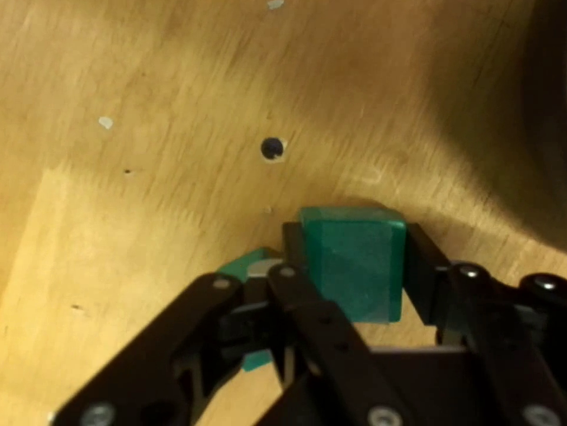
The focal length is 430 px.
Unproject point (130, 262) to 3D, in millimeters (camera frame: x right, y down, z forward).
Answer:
(-67, 22, 189)

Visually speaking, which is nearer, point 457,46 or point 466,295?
point 466,295

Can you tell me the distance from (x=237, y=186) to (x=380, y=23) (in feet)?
0.281

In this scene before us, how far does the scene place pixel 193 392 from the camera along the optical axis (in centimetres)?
9.7

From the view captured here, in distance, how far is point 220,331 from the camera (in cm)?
10.9

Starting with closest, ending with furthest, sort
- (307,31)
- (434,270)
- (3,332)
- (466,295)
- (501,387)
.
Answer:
(501,387)
(466,295)
(434,270)
(307,31)
(3,332)

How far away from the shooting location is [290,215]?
0.185 meters

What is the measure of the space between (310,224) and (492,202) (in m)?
0.083

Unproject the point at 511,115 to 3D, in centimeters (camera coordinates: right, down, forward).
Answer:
(9.3, -3.9, 17.7)

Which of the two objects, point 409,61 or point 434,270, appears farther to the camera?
point 409,61

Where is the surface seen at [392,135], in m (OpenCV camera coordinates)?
(0.045, -0.032, 0.178)

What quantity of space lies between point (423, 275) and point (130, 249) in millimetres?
121

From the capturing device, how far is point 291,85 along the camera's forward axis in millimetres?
175

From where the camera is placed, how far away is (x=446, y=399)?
0.082m

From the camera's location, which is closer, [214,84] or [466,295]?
[466,295]

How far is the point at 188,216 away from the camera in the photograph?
0.185 metres

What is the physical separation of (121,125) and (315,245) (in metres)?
0.094

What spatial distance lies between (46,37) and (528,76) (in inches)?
6.99

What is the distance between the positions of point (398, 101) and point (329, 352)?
12.2 cm

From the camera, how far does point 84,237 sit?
187mm

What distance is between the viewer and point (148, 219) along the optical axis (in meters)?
0.185

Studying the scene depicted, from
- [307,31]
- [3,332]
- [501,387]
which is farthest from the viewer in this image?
[3,332]

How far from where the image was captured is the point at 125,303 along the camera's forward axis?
19.2cm
